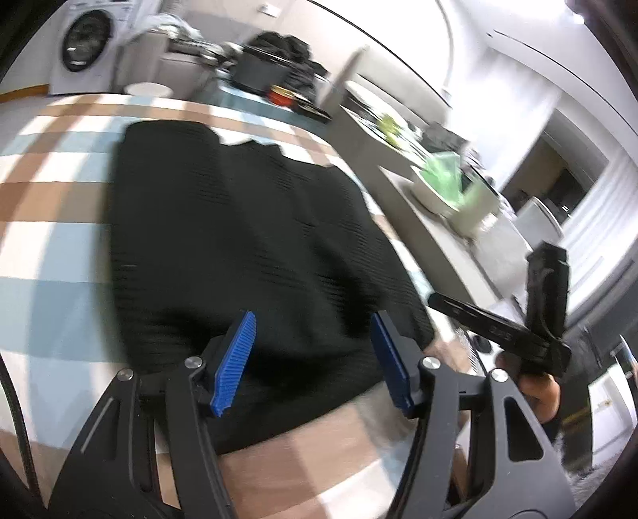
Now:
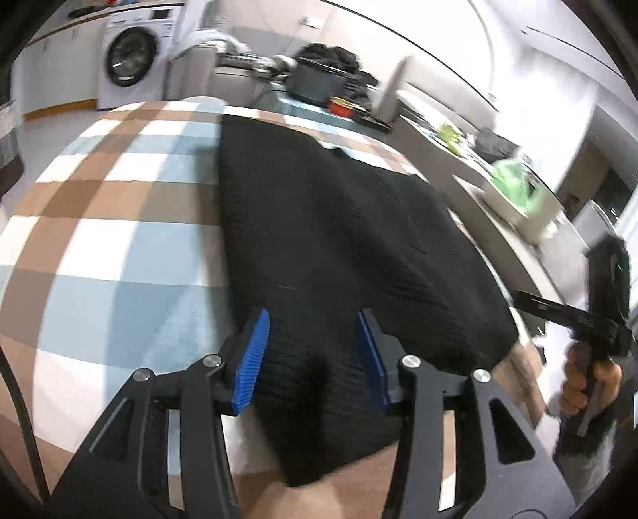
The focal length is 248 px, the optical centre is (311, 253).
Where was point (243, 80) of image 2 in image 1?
[190, 67]
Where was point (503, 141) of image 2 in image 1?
[452, 136]
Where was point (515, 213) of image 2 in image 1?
[445, 207]
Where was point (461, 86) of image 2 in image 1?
[414, 81]
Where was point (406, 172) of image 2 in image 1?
[326, 163]
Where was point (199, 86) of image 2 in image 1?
[146, 72]
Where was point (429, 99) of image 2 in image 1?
[379, 91]
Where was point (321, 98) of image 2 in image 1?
[262, 87]
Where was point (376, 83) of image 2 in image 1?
[324, 73]
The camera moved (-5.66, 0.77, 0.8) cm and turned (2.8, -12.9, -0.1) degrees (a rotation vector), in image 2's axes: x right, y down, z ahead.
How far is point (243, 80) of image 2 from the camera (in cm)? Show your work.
In image 1: (190, 67)
Lens distortion: too large to triangulate
Depth ≈ 140.2 cm
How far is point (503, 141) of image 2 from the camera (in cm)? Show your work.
In image 1: (452, 136)
Lens distortion: too large to triangulate
Depth ≈ 202.2 cm
